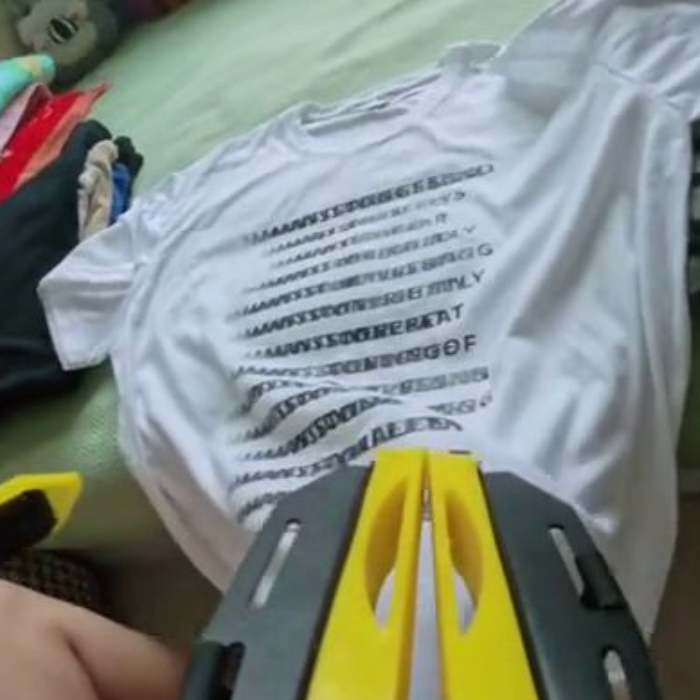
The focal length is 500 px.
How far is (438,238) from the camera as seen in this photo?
41.7cm

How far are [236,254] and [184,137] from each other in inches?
14.05

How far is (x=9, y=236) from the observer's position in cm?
61.9

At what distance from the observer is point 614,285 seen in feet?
1.040

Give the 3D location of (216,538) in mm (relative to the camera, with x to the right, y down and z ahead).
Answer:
(-123, 162, 423)

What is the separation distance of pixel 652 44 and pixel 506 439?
13.97 inches

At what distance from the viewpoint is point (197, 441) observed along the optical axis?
432mm

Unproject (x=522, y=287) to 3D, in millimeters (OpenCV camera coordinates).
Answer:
(121, -48, 348)

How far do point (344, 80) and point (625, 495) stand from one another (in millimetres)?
623

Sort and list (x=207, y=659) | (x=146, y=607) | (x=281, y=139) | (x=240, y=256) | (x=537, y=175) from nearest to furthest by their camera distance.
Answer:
(x=207, y=659), (x=537, y=175), (x=240, y=256), (x=281, y=139), (x=146, y=607)

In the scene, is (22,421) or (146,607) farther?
(146,607)

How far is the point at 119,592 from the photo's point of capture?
0.950m

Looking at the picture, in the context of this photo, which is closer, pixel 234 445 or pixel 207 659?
pixel 207 659

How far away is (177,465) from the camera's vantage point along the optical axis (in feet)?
1.429

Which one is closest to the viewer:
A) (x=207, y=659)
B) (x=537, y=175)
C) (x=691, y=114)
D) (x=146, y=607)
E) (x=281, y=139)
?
(x=207, y=659)

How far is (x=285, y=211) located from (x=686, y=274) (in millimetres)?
391

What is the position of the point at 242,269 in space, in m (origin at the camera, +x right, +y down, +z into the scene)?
(-0.109, -0.084, 0.516)

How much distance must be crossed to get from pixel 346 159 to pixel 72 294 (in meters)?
0.338

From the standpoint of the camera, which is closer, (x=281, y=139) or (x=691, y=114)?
(x=691, y=114)

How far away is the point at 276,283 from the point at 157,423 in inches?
6.61

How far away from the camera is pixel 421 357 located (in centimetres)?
36.6

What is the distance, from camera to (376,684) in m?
0.060

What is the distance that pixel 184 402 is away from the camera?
0.457 metres
